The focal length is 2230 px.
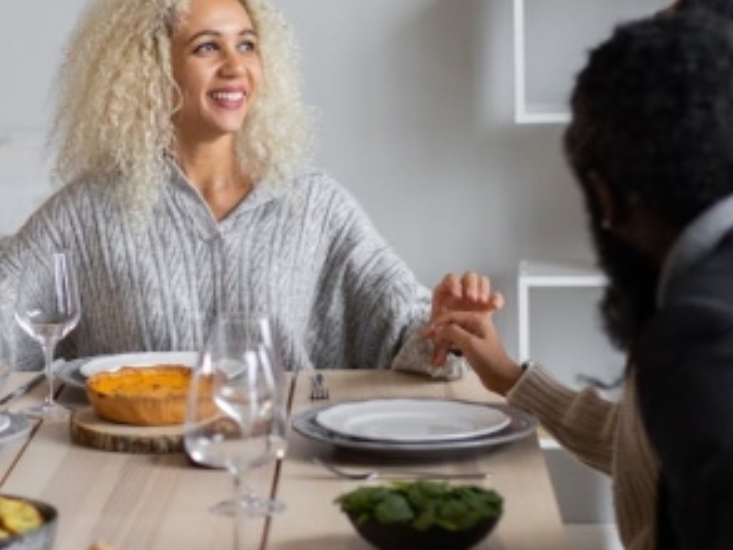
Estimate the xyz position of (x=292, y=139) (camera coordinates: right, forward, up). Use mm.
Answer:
(-121, 3666, 222)

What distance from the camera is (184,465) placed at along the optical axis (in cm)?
260

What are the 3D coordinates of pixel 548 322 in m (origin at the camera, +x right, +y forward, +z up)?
(0.39, 4.92, -0.10)

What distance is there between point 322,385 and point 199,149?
69 cm

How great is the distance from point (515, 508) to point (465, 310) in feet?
2.30

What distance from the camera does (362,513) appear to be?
7.10ft

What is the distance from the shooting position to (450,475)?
2542 millimetres

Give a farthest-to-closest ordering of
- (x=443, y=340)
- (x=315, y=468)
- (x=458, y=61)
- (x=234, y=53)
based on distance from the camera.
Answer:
(x=458, y=61)
(x=234, y=53)
(x=443, y=340)
(x=315, y=468)

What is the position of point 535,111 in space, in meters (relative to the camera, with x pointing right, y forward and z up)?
(0.35, 4.69, 0.34)

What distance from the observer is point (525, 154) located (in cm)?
485

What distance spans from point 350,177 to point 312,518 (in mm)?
2539

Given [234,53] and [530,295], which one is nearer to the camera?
[234,53]

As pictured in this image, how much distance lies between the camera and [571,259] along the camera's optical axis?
4.86 m

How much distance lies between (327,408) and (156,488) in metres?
0.36

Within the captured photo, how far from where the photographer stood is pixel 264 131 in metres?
3.65

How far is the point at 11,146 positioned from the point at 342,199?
1.42m

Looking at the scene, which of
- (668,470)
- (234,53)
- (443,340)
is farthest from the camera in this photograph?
(234,53)

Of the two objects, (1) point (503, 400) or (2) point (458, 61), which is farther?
(2) point (458, 61)

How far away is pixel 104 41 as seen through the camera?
374 centimetres

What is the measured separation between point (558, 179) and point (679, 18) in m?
2.97

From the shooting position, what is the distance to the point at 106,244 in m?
3.56

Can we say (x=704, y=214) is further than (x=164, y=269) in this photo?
No

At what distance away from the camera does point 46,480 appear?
8.25ft
